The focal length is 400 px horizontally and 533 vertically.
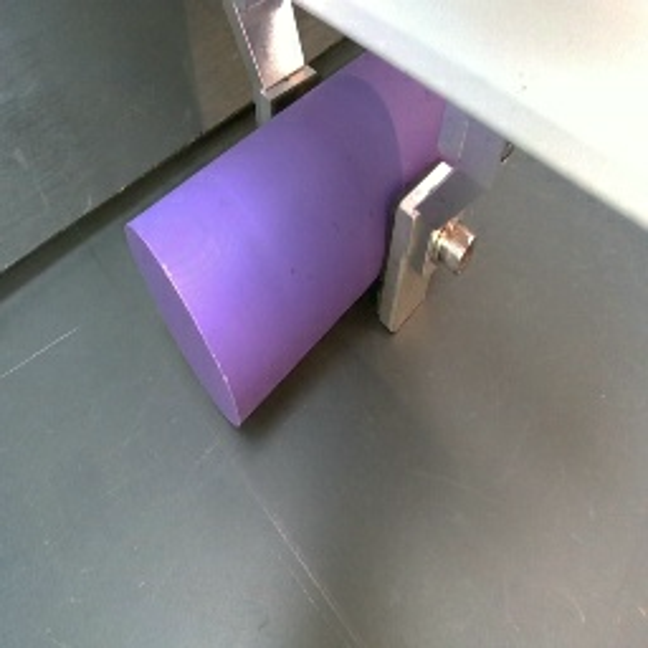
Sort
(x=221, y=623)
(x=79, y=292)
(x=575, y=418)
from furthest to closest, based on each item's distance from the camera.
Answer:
(x=79, y=292) → (x=575, y=418) → (x=221, y=623)

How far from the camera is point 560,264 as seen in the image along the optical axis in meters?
0.148

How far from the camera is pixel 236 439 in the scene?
0.121 meters

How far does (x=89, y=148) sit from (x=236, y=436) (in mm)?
105

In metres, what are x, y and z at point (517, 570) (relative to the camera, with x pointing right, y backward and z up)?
(0.053, -0.103, -0.048)

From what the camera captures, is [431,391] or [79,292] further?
[79,292]

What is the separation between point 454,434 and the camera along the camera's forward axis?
12.0cm

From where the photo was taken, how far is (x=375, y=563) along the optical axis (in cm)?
10.5

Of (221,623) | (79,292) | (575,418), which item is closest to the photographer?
(221,623)

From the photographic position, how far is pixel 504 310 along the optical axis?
0.140 metres

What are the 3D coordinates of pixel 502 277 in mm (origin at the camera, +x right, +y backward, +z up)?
(69, -146, 14)

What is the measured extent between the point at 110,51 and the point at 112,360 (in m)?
0.093

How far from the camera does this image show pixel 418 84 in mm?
142

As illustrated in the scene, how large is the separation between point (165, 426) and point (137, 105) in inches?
4.00

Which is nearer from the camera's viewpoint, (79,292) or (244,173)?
(244,173)

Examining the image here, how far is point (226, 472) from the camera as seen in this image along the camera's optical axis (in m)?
0.116

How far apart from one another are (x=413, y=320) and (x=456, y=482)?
0.143 ft

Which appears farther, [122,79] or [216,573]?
[122,79]

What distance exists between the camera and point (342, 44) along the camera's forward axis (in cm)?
21.3

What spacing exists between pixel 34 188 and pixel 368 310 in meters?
0.127

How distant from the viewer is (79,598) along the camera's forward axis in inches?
4.04

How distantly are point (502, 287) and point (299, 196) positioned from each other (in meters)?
0.080

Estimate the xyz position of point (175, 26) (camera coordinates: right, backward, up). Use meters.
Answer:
(-0.059, -0.165, 0.095)
